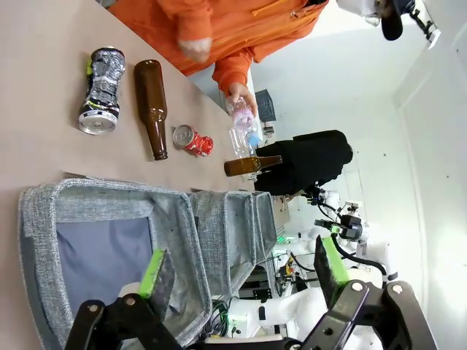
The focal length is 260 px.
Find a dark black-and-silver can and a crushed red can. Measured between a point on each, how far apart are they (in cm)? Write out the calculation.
Dark black-and-silver can: at (101, 90), depth ≈ 31.8 cm
Crushed red can: at (193, 141), depth ≈ 59.0 cm
Offset in the image plane ≈ 9.9 cm
Depth offset = 59.0 - 31.8 = 27.2 cm
Distance = sqrt(offset in the image plane^2 + depth offset^2) = sqrt(9.9^2 + 27.2^2) = 28.9 cm
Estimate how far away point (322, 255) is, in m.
0.129
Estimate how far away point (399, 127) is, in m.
3.382
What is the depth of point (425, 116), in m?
2.523
